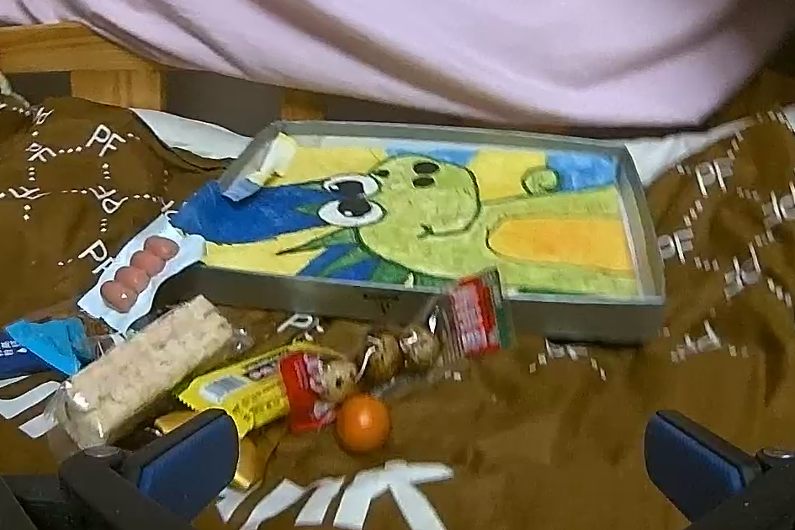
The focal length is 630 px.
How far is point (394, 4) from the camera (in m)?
0.576
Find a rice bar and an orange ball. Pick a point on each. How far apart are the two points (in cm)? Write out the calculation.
Rice bar: at (148, 368), depth ~ 30.6 cm
Orange ball: at (364, 424), depth ~ 33.3 cm
Difference across the image ~ 11.8 cm
Depth difference = 33.3 - 30.6 = 2.7 cm
Distance = sqrt(difference across the image**2 + depth difference**2) = sqrt(11.8**2 + 2.7**2) = 12.1 cm
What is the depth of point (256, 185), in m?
0.549
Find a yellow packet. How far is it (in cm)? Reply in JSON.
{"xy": [241, 389], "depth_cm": 32.7}
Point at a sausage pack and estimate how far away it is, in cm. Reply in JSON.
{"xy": [140, 272], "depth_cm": 38.8}
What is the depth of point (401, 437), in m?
0.345
